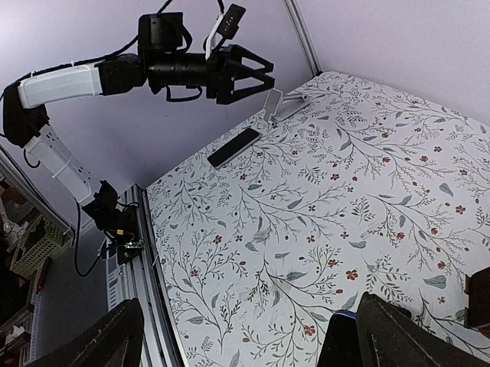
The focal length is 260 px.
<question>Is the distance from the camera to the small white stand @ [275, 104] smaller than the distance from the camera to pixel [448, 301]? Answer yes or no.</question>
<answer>No.</answer>
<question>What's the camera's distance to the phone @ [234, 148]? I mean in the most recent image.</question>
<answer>~0.671 m.</answer>
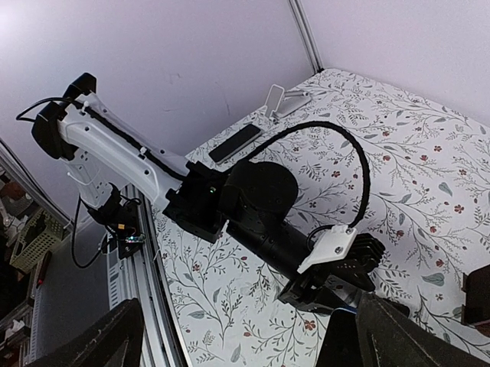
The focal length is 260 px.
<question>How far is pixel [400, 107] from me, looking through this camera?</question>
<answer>~0.520 m.</answer>
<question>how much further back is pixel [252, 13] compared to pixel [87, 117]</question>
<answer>~0.406 m.</answer>
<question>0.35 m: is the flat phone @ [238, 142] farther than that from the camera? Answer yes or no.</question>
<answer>Yes.</answer>
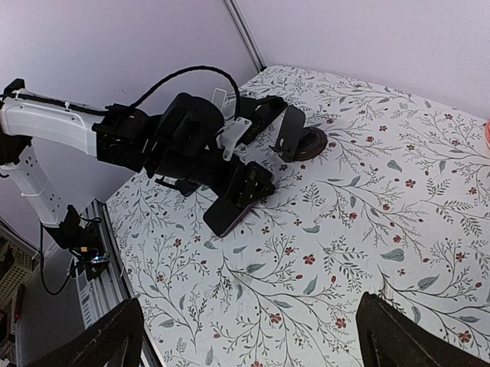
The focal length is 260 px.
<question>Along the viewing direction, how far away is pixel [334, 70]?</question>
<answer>~0.641 m.</answer>
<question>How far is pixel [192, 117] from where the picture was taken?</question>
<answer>~0.299 m.</answer>
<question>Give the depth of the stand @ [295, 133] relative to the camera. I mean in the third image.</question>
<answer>~0.466 m.</answer>
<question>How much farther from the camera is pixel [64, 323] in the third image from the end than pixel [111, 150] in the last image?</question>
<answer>0.165 m.</answer>
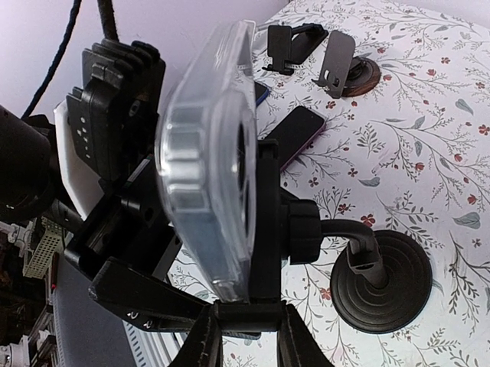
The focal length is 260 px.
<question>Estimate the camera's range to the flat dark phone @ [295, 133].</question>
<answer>~0.385 m.</answer>
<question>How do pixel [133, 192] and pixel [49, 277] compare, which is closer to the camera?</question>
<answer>Pixel [133, 192].</answer>
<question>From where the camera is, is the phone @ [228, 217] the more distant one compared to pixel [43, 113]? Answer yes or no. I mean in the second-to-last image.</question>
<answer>Yes.</answer>
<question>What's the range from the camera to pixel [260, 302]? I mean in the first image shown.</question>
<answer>~0.358 m.</answer>
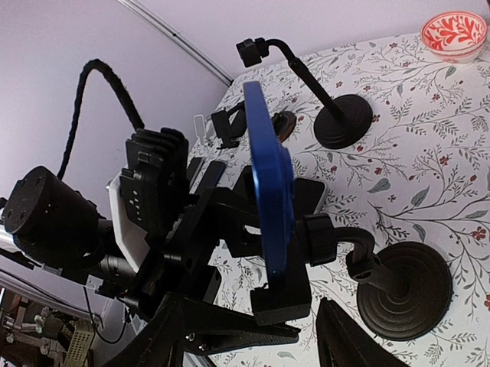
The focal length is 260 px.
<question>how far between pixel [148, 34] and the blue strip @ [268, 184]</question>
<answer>~0.936 m.</answer>
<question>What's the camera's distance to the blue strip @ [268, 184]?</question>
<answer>~0.065 m.</answer>
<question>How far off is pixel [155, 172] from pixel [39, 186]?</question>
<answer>~0.106 m.</answer>
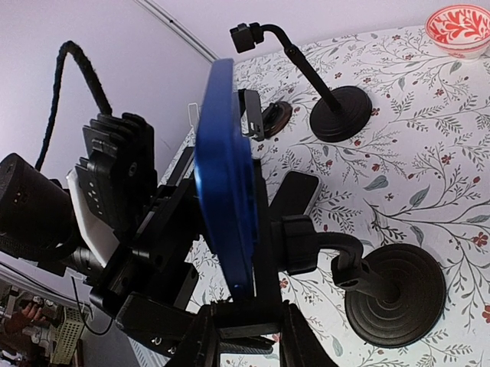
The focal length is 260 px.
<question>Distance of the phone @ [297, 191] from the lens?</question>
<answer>~0.381 m.</answer>
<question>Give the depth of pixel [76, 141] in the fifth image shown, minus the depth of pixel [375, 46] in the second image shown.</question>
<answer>0.130 m.</answer>
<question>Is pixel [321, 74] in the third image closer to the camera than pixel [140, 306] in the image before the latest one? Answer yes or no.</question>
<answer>No.</answer>
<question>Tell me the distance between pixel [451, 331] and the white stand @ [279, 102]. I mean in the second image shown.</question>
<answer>~0.611 m.</answer>
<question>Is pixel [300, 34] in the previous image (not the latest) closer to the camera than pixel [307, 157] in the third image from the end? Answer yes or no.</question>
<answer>No.</answer>
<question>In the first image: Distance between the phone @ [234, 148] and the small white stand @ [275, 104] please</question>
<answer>~0.159 m.</answer>
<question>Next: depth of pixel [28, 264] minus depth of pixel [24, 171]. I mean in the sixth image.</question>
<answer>~0.498 m.</answer>
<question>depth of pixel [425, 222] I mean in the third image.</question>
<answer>~0.307 m.</answer>
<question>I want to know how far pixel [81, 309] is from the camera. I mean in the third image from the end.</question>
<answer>~0.513 m.</answer>
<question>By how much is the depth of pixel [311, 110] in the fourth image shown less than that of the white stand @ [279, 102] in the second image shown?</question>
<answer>0.251 m.</answer>
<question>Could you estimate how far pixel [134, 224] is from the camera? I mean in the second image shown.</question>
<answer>~0.606 m.</answer>
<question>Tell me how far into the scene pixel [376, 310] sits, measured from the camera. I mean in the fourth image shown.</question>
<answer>~0.219 m.</answer>
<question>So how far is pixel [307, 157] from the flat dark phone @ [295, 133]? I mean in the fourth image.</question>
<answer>~0.043 m.</answer>
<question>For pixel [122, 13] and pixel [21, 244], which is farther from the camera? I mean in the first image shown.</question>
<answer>Pixel [21, 244].</answer>
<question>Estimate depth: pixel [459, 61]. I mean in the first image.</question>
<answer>~0.363 m.</answer>
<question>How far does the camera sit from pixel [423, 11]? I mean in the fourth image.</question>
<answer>~0.359 m.</answer>
